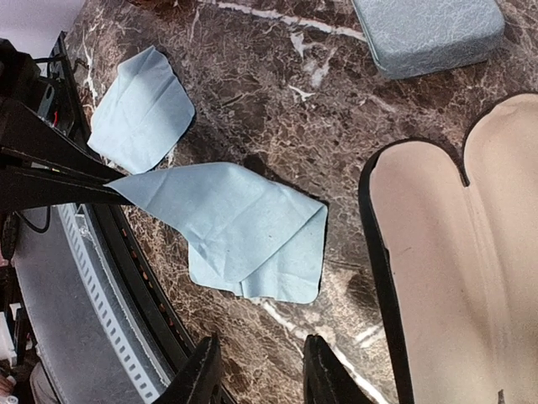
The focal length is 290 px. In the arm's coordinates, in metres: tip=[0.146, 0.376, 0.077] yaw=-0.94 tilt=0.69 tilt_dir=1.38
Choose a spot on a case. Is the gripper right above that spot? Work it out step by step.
Case: pixel (450, 226)
Where the gripper would land: (322, 300)
Offset right in the image ~ 0.067 m
Offset up in the image ~ 0.041 m
Image right, in the arm's axes = (cos(yaw), sin(yaw)) = (cos(-0.94), sin(-0.94)) = (0.590, -0.808)
Image up, in the arm's axes = (-sin(yaw), cos(yaw)) = (0.808, 0.590)
Move = offset right * image right + offset up * image up = 0.067 * (0.590, -0.808) + 0.041 * (0.808, 0.590) = (0.073, -0.030) m
Goal = tip + move = (0.146, 0.376) + (0.073, -0.030) = (0.219, 0.346) m
Length of the move = sqrt(0.073**2 + (-0.030)**2) = 0.079 m
Lined up (within 0.02 m)? 0.079 >= 0.02, so no
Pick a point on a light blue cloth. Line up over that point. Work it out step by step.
Light blue cloth: pixel (253, 231)
Where the gripper would land: (322, 300)
Offset right in the image ~ -0.039 m
Offset up in the image ~ 0.038 m
Image right, in the arm's axes = (cos(yaw), sin(yaw)) = (cos(-0.94), sin(-0.94)) = (0.590, -0.808)
Image up, in the arm's axes = (-sin(yaw), cos(yaw)) = (0.808, 0.590)
Move = offset right * image right + offset up * image up = -0.039 * (0.590, -0.808) + 0.038 * (0.808, 0.590) = (0.008, 0.054) m
Goal = tip + move = (0.146, 0.376) + (0.008, 0.054) = (0.154, 0.430) m
Length of the move = sqrt(0.008**2 + 0.054**2) = 0.055 m
Lined up before the move (within 0.02 m)? 0.055 >= 0.02, so no
